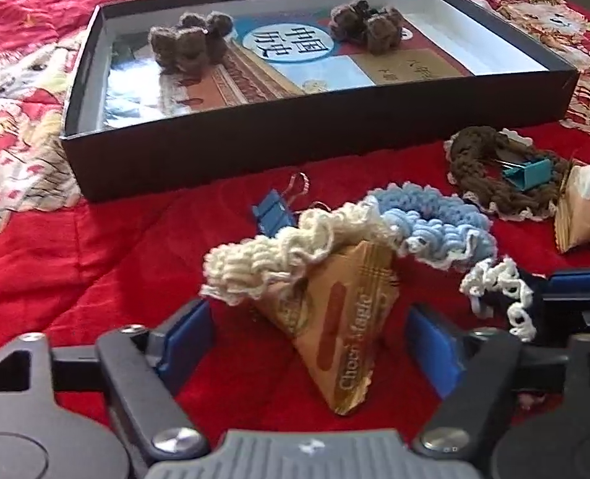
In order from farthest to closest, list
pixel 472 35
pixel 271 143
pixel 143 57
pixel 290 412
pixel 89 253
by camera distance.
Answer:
pixel 472 35, pixel 143 57, pixel 271 143, pixel 89 253, pixel 290 412

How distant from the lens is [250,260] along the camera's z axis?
0.496ft

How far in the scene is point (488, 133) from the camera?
23.7 cm

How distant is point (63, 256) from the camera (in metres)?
0.19

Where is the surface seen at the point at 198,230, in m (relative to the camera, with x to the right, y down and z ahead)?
(-0.044, -0.004, 0.209)

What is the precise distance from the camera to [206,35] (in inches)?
11.61

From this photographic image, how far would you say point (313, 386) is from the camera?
156mm

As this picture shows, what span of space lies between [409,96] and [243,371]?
162mm

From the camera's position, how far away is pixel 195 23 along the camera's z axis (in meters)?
0.30

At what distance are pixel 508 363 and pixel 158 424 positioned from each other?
68mm

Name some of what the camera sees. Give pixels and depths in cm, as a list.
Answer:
- blue binder clip (274, 209): 21.4 cm
- orange pyramid snack packet (340, 329): 14.6 cm
- cream crochet scrunchie (284, 254): 14.8 cm
- red quilted cloth (8, 286): 17.7 cm

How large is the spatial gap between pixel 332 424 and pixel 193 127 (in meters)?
0.14

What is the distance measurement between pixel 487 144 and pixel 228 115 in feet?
0.46

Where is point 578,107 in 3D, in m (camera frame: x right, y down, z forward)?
(0.220, -0.098, 0.297)

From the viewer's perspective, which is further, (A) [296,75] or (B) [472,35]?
(B) [472,35]

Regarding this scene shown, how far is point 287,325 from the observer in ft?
0.52

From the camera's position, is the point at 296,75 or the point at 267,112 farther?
the point at 296,75

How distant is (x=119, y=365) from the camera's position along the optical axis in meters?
0.09
